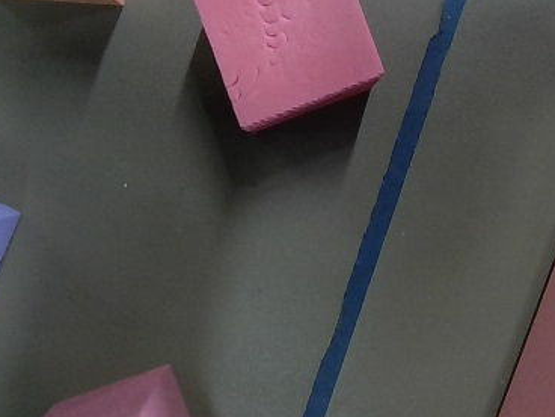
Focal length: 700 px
| depth at the surface at (281, 301) (inches) | 13.1 |
| depth at the surface at (308, 219) (inches) | 12.9 |
| range the surface at (193, 14) to the surface at (281, 301) (inches) | 5.5 |
